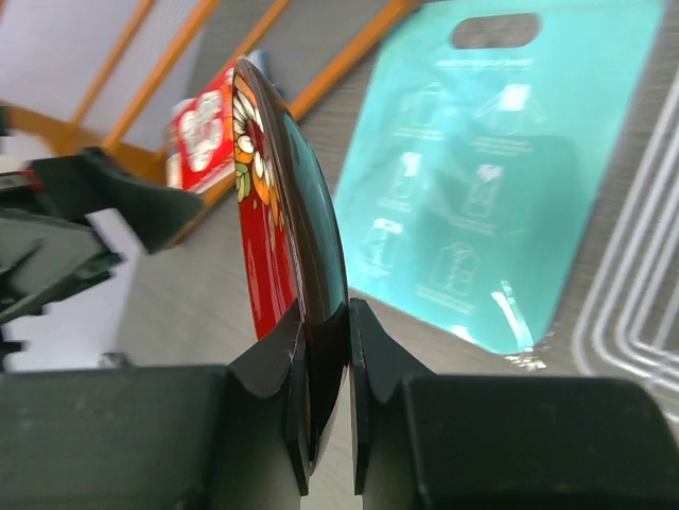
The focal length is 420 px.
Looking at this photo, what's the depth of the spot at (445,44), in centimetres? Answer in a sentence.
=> The range from the camera to the spot at (445,44) is 40.2 centimetres.
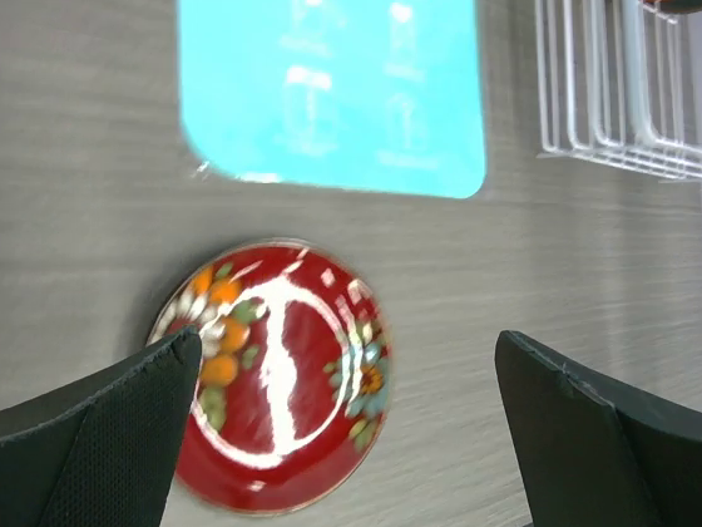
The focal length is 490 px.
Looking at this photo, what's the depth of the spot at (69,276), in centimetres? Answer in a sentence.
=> The range from the camera to the spot at (69,276) is 24.9 centimetres.
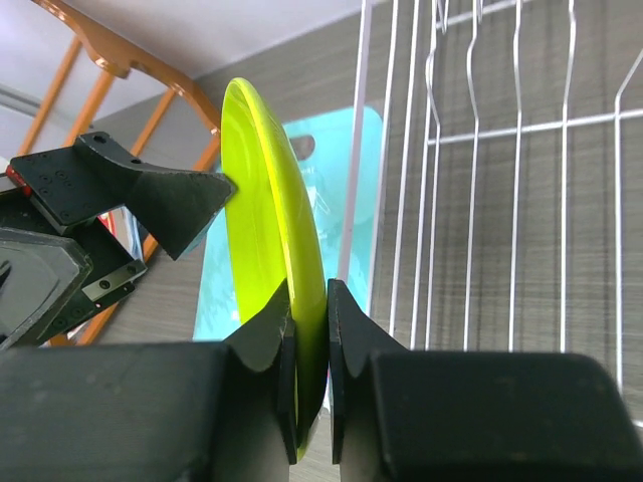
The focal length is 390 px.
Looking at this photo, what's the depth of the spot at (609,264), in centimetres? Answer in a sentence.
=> The range from the camera to the spot at (609,264) is 26.2 centimetres.
